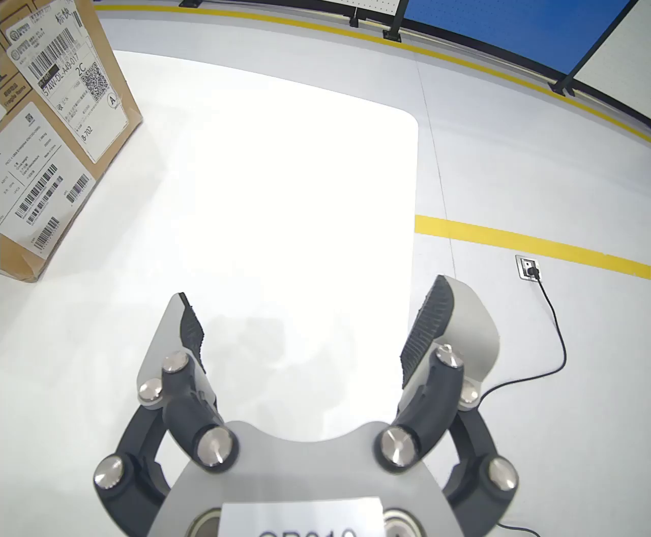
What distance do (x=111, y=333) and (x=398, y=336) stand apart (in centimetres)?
25.5

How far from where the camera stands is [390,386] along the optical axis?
0.215 m

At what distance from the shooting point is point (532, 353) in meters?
0.845

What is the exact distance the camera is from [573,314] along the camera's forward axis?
935 millimetres

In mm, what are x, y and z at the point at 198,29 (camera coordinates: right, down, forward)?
(-792, -1514, 1447)

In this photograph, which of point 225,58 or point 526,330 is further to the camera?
point 225,58

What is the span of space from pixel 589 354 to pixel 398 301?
116.3 centimetres

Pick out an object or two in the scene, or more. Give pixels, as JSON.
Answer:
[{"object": "cable", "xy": [559, 336]}]

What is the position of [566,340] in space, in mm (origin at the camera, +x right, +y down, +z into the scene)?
(921, 276, 883)

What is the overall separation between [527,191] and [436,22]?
1419 millimetres

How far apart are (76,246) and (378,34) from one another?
2285mm

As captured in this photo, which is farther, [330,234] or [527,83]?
[527,83]

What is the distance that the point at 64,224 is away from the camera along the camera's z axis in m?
0.234

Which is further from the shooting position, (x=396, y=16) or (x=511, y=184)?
(x=396, y=16)

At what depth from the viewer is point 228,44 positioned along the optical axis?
1.415 meters

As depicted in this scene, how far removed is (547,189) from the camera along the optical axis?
1.228 meters

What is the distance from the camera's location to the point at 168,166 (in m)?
0.281

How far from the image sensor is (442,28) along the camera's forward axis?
5.284ft
